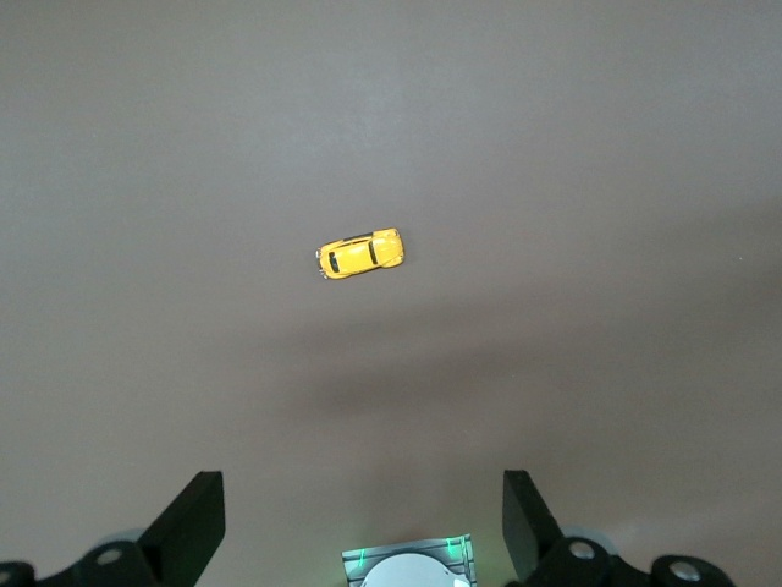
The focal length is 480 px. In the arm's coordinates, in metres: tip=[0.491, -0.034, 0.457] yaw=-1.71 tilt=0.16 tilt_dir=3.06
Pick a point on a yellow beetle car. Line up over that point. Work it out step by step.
Yellow beetle car: at (354, 256)
Going straight down, the gripper lands at: (382, 262)
Gap right in the image ≈ -0.035 m
Gap up in the image ≈ 0.009 m
Image right, in the arm's axes = (cos(yaw), sin(yaw)) = (cos(-1.71), sin(-1.71)) = (-0.139, -0.990)
Image up, in the arm's axes = (-sin(yaw), cos(yaw)) = (0.990, -0.139)
Move = gap right · image right + gap up · image up = -0.035 · (-0.139, -0.990) + 0.009 · (0.990, -0.139) = (0.014, 0.033) m
Target = tip + move = (0.491, -0.034) + (0.014, 0.033) = (0.505, -0.001) m
Length of the move = √(0.014² + 0.033²) = 0.036 m
Lined up to begin with (within 0.02 m)? 0.036 ≥ 0.02, so no
